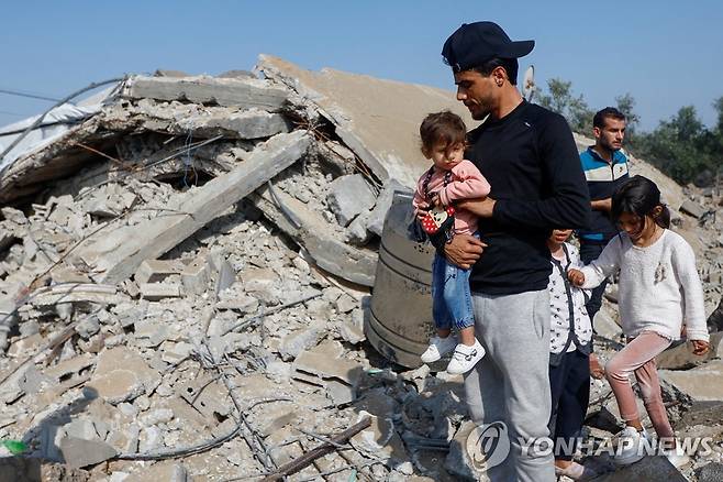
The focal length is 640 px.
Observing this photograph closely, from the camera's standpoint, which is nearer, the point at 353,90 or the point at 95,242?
the point at 95,242

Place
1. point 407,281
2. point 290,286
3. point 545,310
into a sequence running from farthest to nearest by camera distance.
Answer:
point 290,286, point 407,281, point 545,310

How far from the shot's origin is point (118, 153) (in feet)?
22.7

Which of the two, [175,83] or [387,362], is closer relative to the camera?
[387,362]

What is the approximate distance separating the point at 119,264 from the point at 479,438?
11.9ft

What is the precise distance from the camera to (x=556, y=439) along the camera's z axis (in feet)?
10.7

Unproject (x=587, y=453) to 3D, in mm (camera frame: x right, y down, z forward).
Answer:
(1267, 1193, 3578)

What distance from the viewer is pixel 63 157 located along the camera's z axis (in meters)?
6.93

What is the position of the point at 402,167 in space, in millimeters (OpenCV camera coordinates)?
(378, -671, 5855)

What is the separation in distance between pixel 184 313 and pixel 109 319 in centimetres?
58

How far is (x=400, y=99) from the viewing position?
755cm

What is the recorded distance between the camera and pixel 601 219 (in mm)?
4031

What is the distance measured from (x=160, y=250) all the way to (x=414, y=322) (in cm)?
245

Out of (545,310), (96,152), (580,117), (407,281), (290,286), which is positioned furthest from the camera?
(580,117)

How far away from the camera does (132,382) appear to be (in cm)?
449

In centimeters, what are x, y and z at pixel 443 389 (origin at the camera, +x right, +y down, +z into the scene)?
(56, 102, 439)

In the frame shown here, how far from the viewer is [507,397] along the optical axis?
2.47 meters

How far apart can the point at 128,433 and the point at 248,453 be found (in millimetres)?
805

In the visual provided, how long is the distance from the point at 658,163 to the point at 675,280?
1655 centimetres

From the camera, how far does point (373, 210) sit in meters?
5.66

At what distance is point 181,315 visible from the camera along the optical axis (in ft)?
17.2

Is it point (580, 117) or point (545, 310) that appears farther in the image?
point (580, 117)

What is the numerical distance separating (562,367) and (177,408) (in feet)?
8.62
